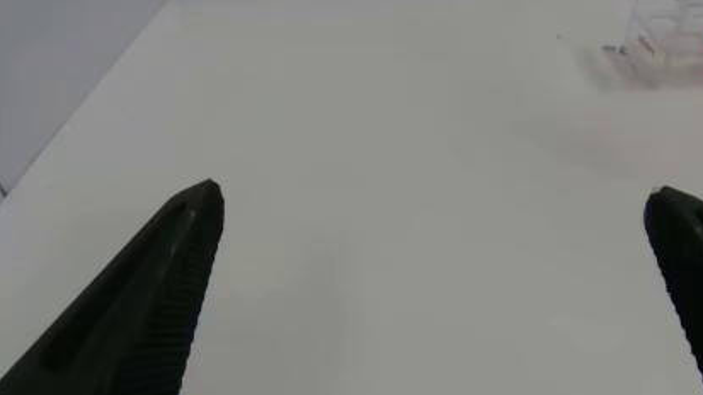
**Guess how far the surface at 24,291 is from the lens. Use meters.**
0.323 meters

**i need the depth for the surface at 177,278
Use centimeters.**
9.2 centimeters

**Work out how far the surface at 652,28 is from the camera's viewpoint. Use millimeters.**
483 millimeters

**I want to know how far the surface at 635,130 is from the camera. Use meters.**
0.396 meters

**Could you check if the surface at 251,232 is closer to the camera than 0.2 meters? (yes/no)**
No

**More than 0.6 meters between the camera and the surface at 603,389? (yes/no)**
No

